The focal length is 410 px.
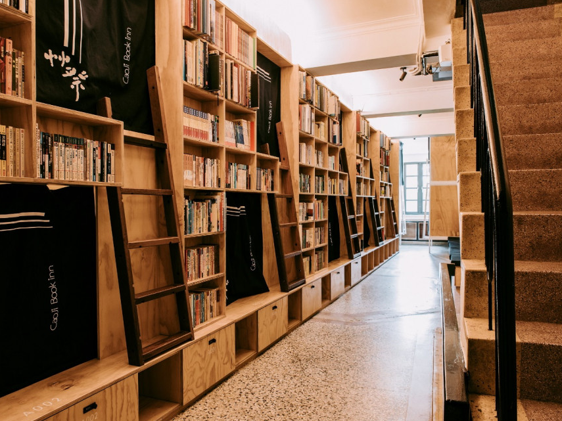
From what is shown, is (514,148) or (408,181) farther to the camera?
(408,181)

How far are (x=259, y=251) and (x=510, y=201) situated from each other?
2.90 meters

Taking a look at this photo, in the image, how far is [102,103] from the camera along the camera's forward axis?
217 cm

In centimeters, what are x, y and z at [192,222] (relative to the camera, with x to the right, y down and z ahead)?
(-60, 8, 274)

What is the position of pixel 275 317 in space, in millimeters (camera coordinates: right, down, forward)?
(-49, 958, 3634)

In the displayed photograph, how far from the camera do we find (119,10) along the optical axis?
2398 millimetres

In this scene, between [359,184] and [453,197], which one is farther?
[453,197]

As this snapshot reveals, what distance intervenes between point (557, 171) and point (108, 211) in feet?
7.97

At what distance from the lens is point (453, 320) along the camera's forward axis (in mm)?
2199

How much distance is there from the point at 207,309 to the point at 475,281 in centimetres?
177

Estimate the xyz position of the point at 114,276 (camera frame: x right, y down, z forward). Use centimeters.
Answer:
(-97, 39, 234)

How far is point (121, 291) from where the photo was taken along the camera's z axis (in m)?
2.14

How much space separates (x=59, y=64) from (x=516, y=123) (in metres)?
2.66

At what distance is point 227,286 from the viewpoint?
3.45 meters

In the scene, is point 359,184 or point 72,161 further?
point 359,184

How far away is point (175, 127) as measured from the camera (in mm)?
2607

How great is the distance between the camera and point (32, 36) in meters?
1.70

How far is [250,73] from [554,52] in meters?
2.32

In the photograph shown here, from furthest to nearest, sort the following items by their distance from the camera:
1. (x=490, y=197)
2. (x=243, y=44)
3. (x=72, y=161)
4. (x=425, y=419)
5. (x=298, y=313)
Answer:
(x=298, y=313) → (x=243, y=44) → (x=425, y=419) → (x=72, y=161) → (x=490, y=197)

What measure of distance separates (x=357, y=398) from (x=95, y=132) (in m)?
2.27

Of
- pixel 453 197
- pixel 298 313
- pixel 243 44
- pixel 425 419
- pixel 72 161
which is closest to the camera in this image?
pixel 72 161

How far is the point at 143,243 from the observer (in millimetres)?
2218

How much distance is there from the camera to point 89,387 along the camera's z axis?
1.84m
